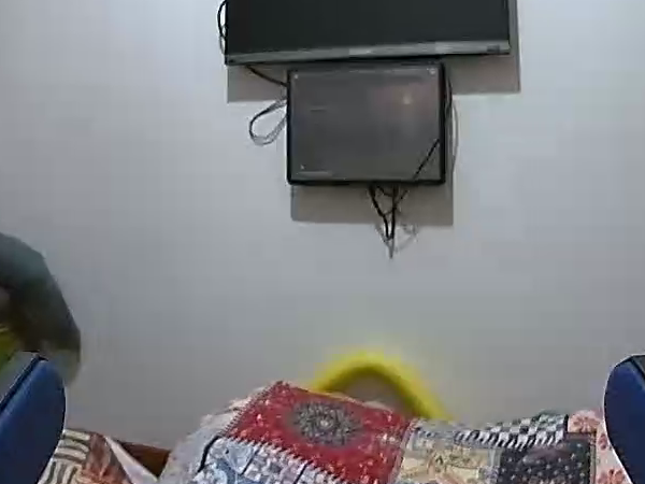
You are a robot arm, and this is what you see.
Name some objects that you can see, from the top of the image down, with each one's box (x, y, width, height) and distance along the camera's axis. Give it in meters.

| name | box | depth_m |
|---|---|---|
| black flat-screen television | [287, 60, 162, 126] | 1.593 |
| yellow curved object | [309, 351, 143, 70] | 1.621 |

